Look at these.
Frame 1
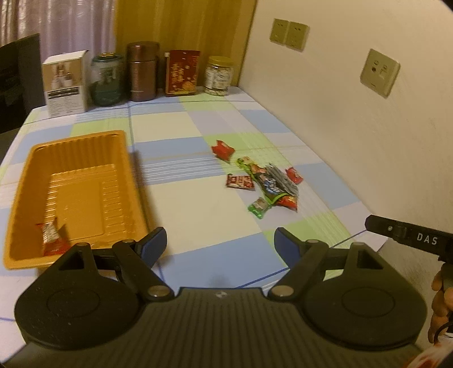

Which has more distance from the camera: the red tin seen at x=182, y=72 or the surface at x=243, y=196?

red tin seen at x=182, y=72

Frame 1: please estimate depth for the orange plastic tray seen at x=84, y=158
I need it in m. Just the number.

0.369

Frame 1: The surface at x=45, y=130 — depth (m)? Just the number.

0.443

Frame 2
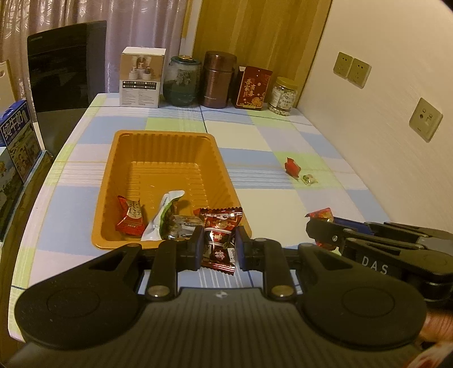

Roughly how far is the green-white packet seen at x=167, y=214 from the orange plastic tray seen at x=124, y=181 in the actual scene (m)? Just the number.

0.125

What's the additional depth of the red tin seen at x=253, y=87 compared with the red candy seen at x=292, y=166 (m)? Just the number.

0.206

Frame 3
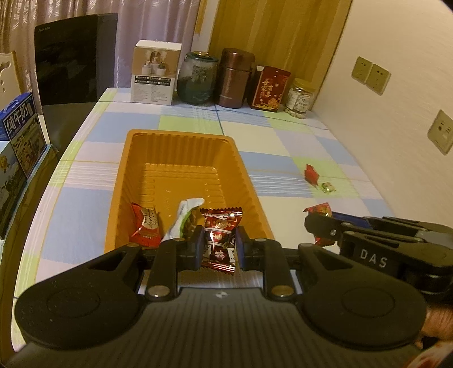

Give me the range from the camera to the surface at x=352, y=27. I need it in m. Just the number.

0.543

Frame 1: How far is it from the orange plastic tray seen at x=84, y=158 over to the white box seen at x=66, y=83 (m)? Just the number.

0.304

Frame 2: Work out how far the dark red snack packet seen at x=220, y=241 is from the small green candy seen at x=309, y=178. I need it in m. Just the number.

0.425

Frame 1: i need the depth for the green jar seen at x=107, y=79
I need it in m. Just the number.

0.532

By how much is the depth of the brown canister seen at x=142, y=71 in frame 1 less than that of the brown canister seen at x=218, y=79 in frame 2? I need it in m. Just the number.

0.086

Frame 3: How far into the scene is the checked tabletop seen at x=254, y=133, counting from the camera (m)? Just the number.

0.600

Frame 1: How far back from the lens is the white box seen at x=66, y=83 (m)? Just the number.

0.451

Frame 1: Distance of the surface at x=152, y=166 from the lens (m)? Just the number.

0.419

